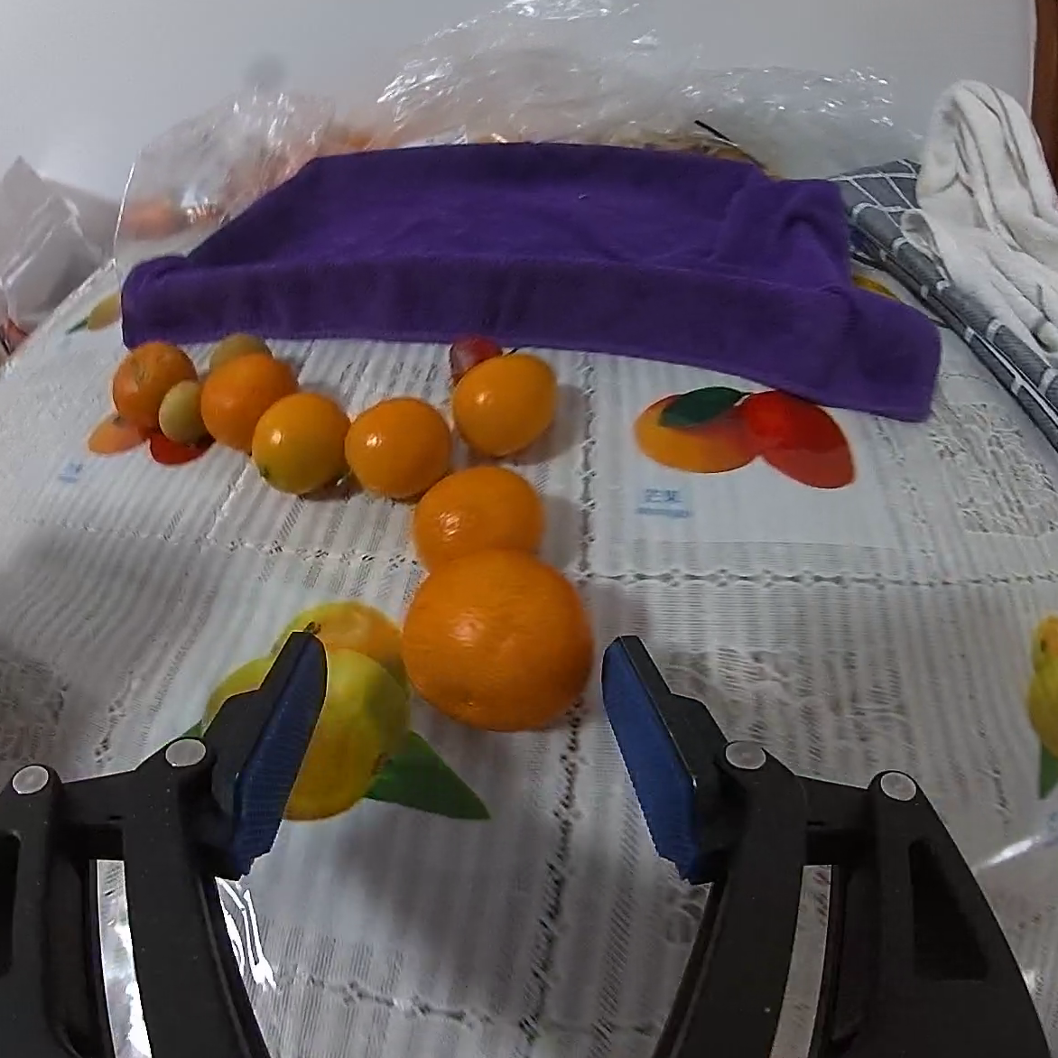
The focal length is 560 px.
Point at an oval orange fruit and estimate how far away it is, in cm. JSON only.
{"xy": [494, 635], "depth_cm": 11.0}
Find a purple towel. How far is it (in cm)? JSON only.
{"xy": [463, 219], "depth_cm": 32.0}
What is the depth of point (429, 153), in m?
0.35
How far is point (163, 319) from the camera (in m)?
0.26
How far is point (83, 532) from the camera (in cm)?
18.6
